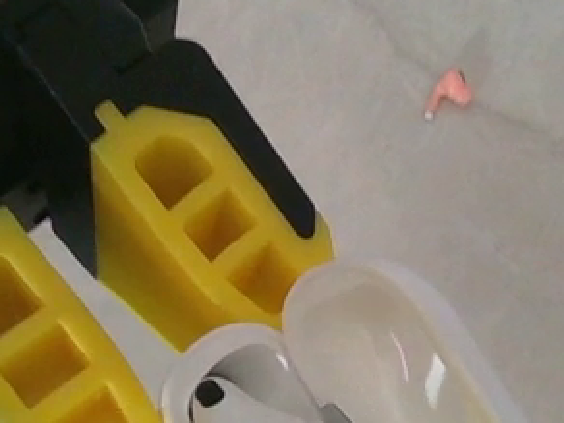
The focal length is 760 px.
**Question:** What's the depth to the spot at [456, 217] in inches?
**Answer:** 16.8

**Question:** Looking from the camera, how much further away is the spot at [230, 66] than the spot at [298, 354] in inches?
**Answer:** 14.4

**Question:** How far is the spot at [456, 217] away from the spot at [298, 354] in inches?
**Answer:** 13.3

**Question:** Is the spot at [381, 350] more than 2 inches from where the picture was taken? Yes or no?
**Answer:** yes

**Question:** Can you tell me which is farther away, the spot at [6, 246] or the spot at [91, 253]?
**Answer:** spot at [91, 253]

